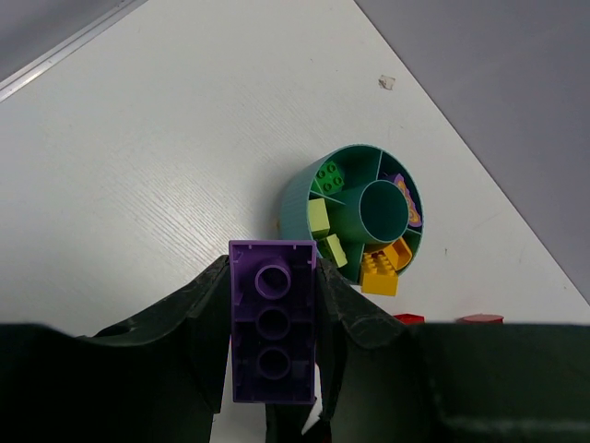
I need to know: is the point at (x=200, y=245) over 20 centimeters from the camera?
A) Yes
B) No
A)
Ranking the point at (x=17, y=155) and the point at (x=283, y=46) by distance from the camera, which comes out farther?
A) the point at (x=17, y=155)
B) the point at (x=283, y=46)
B)
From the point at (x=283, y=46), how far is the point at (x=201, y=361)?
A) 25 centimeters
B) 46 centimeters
B)
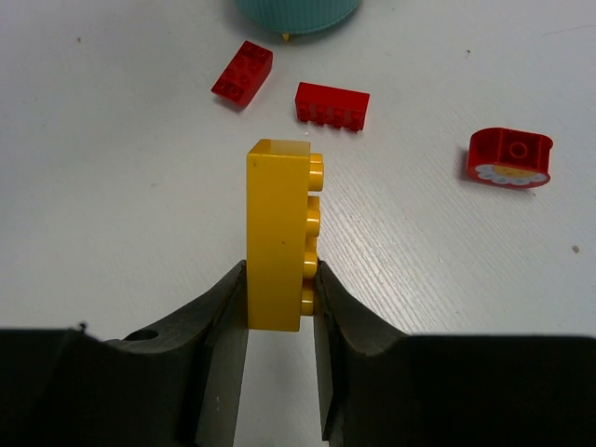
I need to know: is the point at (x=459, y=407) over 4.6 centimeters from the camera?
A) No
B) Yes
A)
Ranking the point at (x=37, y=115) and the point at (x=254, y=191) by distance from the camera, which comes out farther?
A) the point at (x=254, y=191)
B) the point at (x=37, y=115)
B)
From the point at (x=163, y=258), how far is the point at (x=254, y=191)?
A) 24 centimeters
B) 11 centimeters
A)
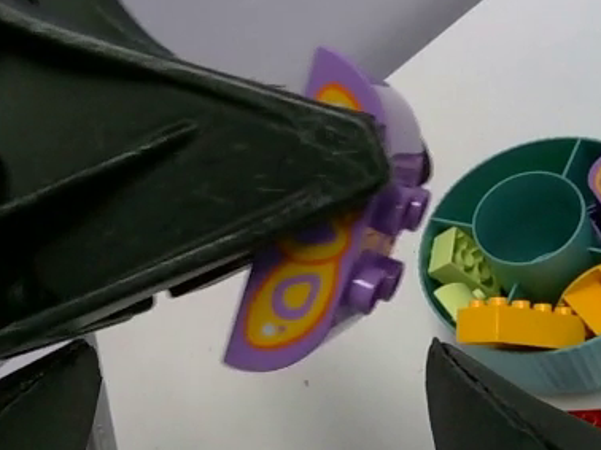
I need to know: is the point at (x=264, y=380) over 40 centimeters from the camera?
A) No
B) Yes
B)
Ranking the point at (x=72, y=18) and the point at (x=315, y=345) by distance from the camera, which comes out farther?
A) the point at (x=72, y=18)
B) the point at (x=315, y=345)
A)
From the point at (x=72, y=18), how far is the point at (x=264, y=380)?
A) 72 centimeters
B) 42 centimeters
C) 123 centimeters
B)
